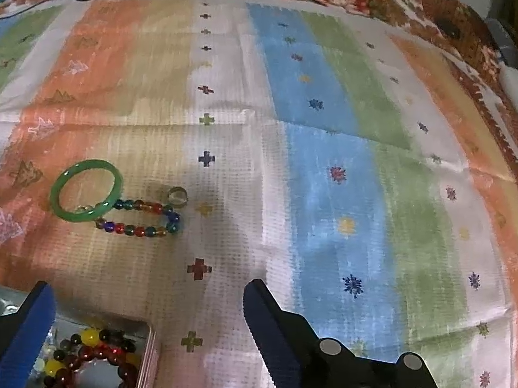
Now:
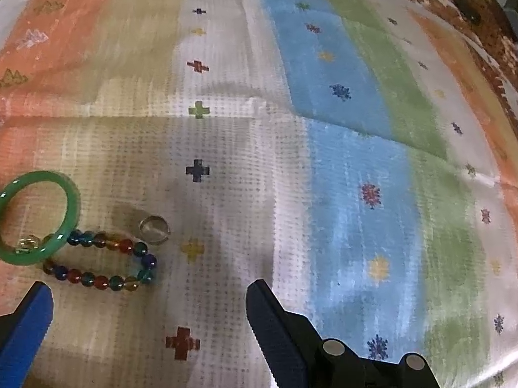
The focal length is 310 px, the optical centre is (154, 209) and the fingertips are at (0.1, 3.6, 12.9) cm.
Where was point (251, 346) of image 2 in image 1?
[249, 270]
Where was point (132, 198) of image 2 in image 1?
[160, 178]
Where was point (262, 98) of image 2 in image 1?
[252, 109]
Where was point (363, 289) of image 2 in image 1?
[334, 240]
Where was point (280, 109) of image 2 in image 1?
[265, 116]
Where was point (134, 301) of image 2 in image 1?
[163, 243]
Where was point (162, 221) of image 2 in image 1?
[183, 191]
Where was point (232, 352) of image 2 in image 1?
[236, 274]
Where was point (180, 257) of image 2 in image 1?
[196, 214]
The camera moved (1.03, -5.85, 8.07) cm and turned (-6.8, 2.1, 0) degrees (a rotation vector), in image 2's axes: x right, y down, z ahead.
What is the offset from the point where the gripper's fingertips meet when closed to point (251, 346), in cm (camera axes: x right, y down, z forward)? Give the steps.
In image 1: (249, 270)
Lens distortion: too large to triangulate
Estimated depth ≈ 16.1 cm
Right of the camera ≈ 5.6 cm
Down from the camera ≈ 7.9 cm
From the fingertips = (right, down, depth) - fingertips = (5.6, 7.9, 16.1) - (0.1, 3.6, 12.9) = (5.5, 4.3, 3.2) cm
Between the fingers? no
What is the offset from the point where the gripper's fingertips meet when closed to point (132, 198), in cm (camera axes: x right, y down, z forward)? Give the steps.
In image 1: (160, 178)
Lens distortion: small
Corrected for the turn = (160, 178) rotated by (6.8, -2.1, 0) degrees = (149, 140)
Shift in y = 140 - 198 = -58 px
Pixels from centre = 140 - 209 = -69 px
Depth = (focal length · move down - pixels from centre · move ahead) / shift = (310 · (-5.85) - (-69) · 8.07) / (-58) = (-1813.5 - (-556.83)) / (-58) = -1256.67 / (-58) = 21.7 cm
Right of the camera = (x - centre x) · depth / focal length = (132 - 154) · 21.7 / 310 = -1.5 cm
Down from the camera = (y - centre y) · depth / focal length = (198 - 209) · 21.7 / 310 = -0.8 cm
From the fingertips = (right, down, depth) - fingertips = (-1.5, -0.8, 21.7) - (0.1, 3.6, 12.9) = (-1.6, -4.4, 8.8) cm
Between the fingers? no
